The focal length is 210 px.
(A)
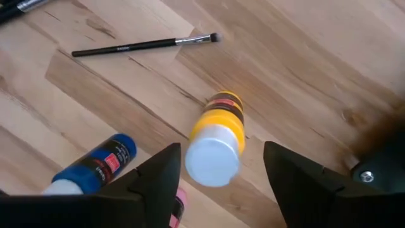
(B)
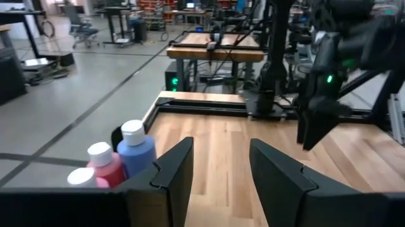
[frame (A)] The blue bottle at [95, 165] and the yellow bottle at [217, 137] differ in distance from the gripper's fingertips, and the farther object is the blue bottle.
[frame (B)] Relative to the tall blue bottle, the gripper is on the right.
